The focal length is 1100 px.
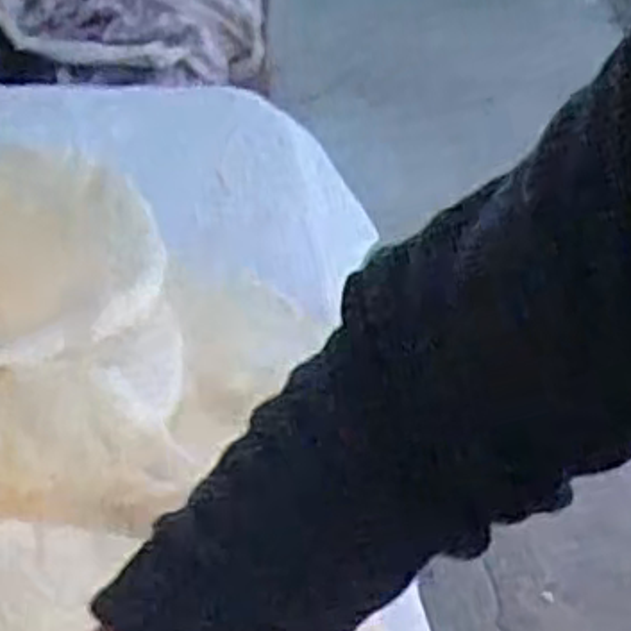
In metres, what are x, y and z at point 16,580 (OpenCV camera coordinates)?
(-0.166, 0.147, 0.614)

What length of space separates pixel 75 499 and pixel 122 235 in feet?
1.074

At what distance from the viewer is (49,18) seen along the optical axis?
138.1 cm

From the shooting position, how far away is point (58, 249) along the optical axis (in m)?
0.948

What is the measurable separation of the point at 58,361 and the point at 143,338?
0.201ft

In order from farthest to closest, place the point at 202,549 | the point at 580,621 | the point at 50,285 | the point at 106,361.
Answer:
the point at 580,621
the point at 50,285
the point at 106,361
the point at 202,549

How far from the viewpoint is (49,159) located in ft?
3.424

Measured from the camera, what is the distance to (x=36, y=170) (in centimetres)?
102.5

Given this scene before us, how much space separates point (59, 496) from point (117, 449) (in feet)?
0.167

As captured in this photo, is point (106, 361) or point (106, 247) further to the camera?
point (106, 247)

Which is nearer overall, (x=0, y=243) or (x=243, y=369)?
(x=243, y=369)

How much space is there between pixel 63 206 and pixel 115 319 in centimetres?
21.7

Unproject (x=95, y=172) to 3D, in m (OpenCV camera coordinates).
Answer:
(-0.202, -0.131, 1.012)

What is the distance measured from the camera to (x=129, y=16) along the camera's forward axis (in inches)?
55.25

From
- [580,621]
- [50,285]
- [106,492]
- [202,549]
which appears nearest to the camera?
[202,549]

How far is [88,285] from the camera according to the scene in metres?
0.900

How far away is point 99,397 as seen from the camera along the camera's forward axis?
29.17 inches

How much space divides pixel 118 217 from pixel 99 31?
514 millimetres

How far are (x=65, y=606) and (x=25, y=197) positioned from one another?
1.576ft

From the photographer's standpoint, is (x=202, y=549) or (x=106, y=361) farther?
(x=106, y=361)

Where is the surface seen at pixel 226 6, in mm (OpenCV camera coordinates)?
(-126, -436, 1549)

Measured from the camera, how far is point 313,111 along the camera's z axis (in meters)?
2.501

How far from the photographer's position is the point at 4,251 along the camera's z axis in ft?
3.113
